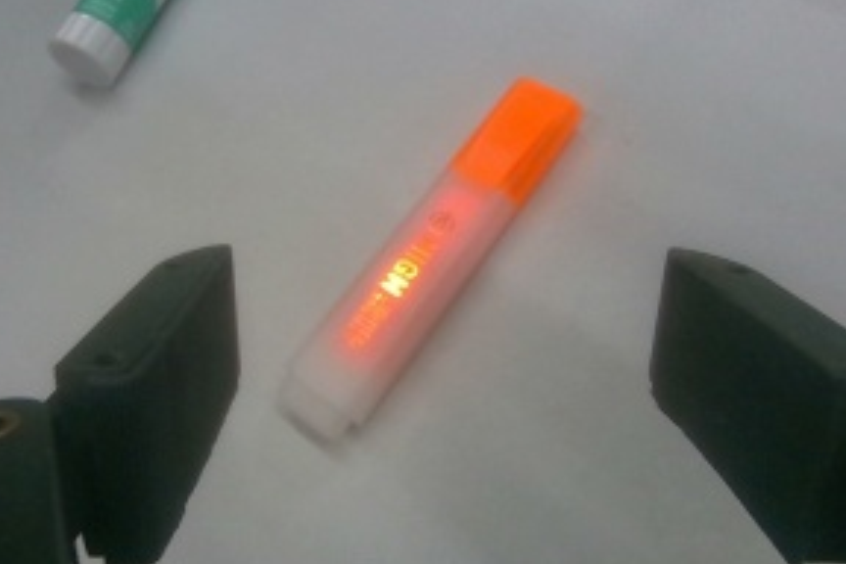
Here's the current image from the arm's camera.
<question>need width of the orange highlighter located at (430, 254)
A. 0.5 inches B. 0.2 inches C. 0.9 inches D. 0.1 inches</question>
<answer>C</answer>
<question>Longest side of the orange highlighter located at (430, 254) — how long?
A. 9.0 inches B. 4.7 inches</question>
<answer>B</answer>
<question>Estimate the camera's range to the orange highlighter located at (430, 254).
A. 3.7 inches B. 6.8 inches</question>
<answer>B</answer>
